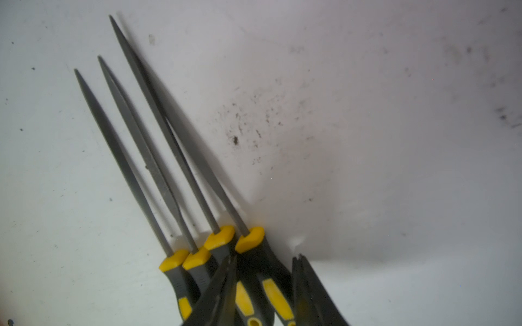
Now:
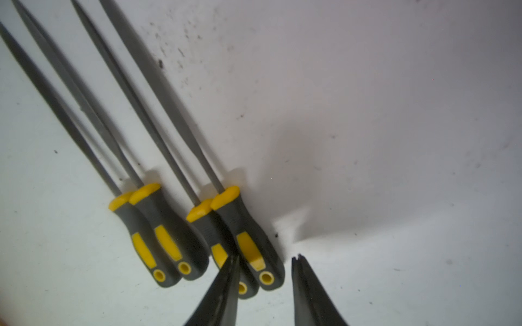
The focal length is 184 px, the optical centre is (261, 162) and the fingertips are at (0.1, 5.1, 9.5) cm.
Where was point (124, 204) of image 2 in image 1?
[177, 267]
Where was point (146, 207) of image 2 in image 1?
[199, 273]
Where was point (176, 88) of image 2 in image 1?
[241, 162]
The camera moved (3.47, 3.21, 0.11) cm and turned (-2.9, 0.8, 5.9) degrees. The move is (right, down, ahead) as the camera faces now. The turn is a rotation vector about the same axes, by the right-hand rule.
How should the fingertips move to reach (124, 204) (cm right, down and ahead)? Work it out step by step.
Same point in image 1: (177, 267)
Lens distortion: small
Corrected for the turn = (177, 267) rotated by (2.9, -0.8, -5.9) degrees = (187, 264)
Shift in x = 187 - 124 = 63 px
Pixels from centre = 187 - 261 = -74 px
Depth = (focal length * move right - pixels from centre * move ahead) / shift = (184 * 3.47 - (-74) * 0.11) / 63 = (638.48 - (-8.14)) / 63 = 646.62 / 63 = 10.3 cm
Right of the camera: about -7.7 cm
Down from the camera: about 2.2 cm
From the fingertips = (right, down, depth) - fingertips = (-7.7, 2.2, 10.3) - (0.1, 5.1, 9.5) = (-7.8, -2.9, 0.8) cm
Between the fingers? no
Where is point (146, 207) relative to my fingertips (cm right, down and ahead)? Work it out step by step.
Same point in image 1: (199, 273)
Lens distortion: small
Corrected for the turn = (199, 273) rotated by (2.9, -0.8, -5.9) degrees = (209, 267)
Shift in x = 209 - 146 = 63 px
Pixels from centre = 209 - 261 = -52 px
Depth = (focal length * move right - pixels from centre * move ahead) / shift = (184 * 3.47 - (-52) * 0.11) / 63 = (638.48 - (-5.72)) / 63 = 644.2 / 63 = 10.2 cm
Right of the camera: about -6.4 cm
Down from the camera: about 2.3 cm
From the fingertips = (right, down, depth) - fingertips = (-6.4, 2.3, 10.2) - (0.1, 5.1, 9.5) = (-6.5, -2.8, 0.7) cm
Between the fingers? no
